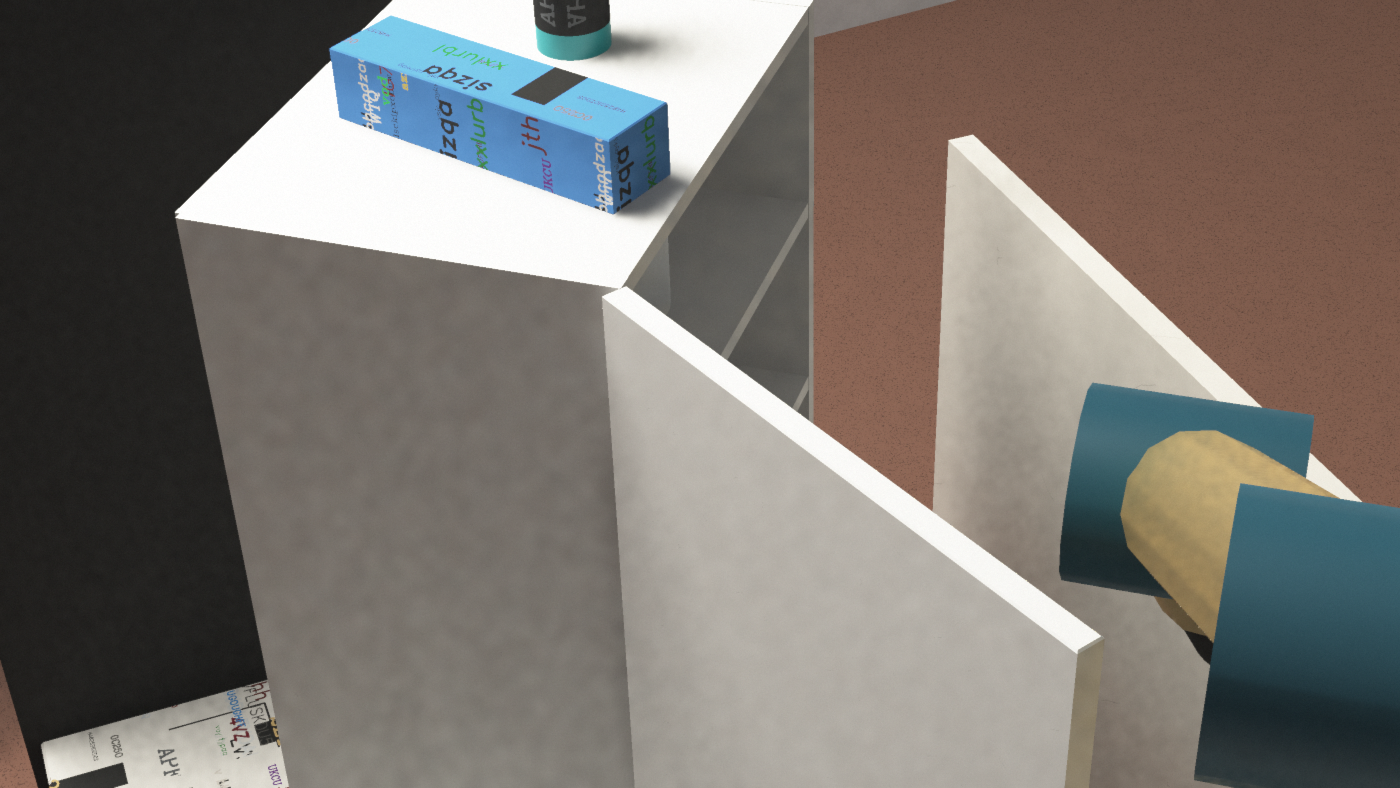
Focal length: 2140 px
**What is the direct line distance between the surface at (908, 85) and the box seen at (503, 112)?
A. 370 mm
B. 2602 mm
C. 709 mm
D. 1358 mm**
B

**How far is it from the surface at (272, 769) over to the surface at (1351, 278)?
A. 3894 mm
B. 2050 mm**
B

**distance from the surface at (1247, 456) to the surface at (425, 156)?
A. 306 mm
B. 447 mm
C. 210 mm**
B

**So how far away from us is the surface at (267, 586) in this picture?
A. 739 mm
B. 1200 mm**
B

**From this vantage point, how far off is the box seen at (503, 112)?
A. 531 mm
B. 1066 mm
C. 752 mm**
B

